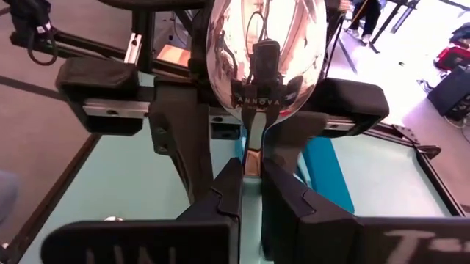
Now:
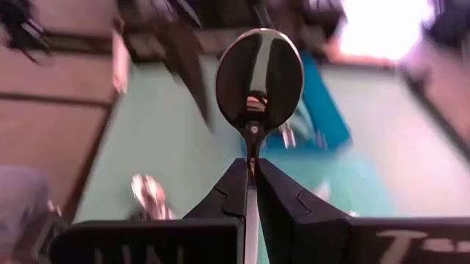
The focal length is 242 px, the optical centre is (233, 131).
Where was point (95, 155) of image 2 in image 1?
[67, 178]
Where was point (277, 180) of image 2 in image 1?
on the gripper
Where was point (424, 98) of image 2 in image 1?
[430, 176]
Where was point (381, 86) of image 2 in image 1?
[387, 155]
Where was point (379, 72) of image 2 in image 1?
[386, 138]
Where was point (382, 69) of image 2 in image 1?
[390, 136]
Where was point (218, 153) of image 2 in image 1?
hidden
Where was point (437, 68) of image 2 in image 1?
[438, 137]
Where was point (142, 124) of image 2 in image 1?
[129, 150]
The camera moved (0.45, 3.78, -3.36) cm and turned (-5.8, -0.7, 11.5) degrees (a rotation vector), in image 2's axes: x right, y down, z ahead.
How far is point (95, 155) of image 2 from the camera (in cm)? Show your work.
Same point in image 1: (67, 178)
Lens distortion: small
Without the rotation = (67, 178) rotated by (5.8, 0.7, -11.5) degrees = (85, 184)
Parallax in y = 184 - 155 = 29 px
Pixels from centre = 184 - 131 = 53 px
Depth = (focal length * move down - pixels from centre * move ahead) / parallax = (242 * 3.78 - 53 * (-3.36)) / 29 = (914.76 - (-178.08)) / 29 = 1092.84 / 29 = 37.7 cm
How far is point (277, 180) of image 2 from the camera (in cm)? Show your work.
Same point in image 1: it moves with the camera, so can't triangulate
Depth by eye ~ 8.2 cm
